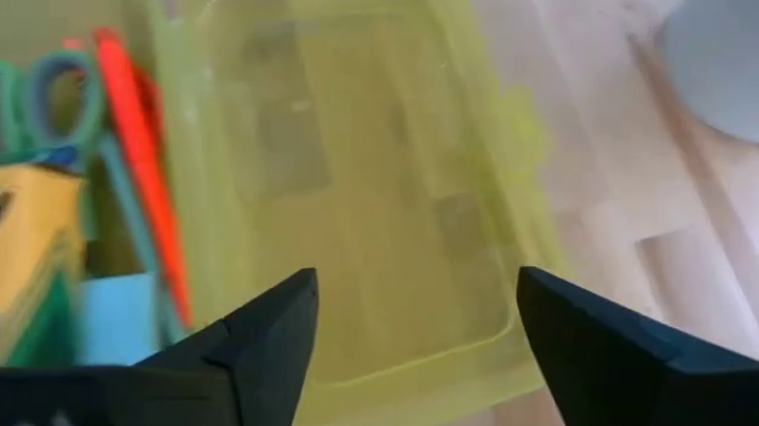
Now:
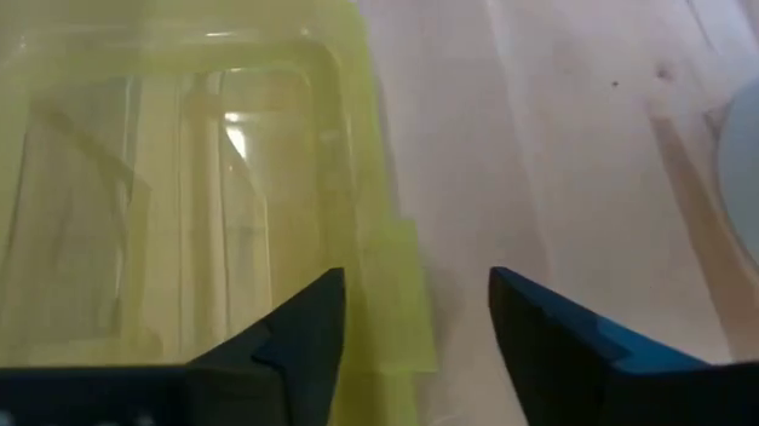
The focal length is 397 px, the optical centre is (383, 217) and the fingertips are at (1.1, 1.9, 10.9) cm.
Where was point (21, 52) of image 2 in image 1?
[208, 10]
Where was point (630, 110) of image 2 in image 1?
[612, 29]
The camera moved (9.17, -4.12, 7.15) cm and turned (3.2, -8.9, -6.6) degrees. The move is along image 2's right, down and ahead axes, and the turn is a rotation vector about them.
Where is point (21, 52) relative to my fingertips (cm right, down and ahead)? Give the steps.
Match in image 1: (208, 10)
Lens distortion: small
Corrected for the turn = (208, 10) rotated by (-3.2, 8.9, 6.6) degrees = (302, 33)
Parallax in x = 302 − 21 = 281 px
Pixels from centre = 302 − 383 = -81 px
Depth = (focal length × move right − pixels from centre × move ahead) / parallax = (397 × 9.17 − (-81) × 7.15) / 281 = (3640.49 − (-579.15)) / 281 = 4219.64 / 281 = 15.0 cm
Right of the camera = (x − centre x) × depth / focal length = (21 − 383) × 15.0 / 397 = -13.7 cm
Down from the camera = (y − centre y) × depth / focal length = (52 − 217) × 15.0 / 397 = -6.2 cm
Offset = (right, down, depth) − fingertips = (-13.7, -6.2, 15.0) − (1.1, 1.9, 10.9) = (-14.8, -8.1, 4.1) cm
If I closed now, would that point be between the fingertips? no
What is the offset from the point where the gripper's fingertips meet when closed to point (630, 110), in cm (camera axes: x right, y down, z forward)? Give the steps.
Match in image 1: (612, 29)
Lens distortion: small
Corrected for the turn = (612, 29) rotated by (-3.2, 8.9, 6.6) degrees = (718, 69)
Parallax in x = 718 − 630 = 88 px
Pixels from centre = 718 − 383 = 335 px
Depth = (focal length × move right − pixels from centre × move ahead) / parallax = (397 × 9.17 − 335 × 7.15) / 88 = (3640.49 − 2395.25) / 88 = 1245.24 / 88 = 14.2 cm
Right of the camera = (x − centre x) × depth / focal length = (630 − 383) × 14.2 / 397 = 8.8 cm
Down from the camera = (y − centre y) × depth / focal length = (110 − 217) × 14.2 / 397 = -3.8 cm
Offset = (right, down, depth) − fingertips = (8.8, -3.8, 14.2) − (1.1, 1.9, 10.9) = (7.7, -5.7, 3.3) cm
If I closed now, would that point be between the fingertips? no
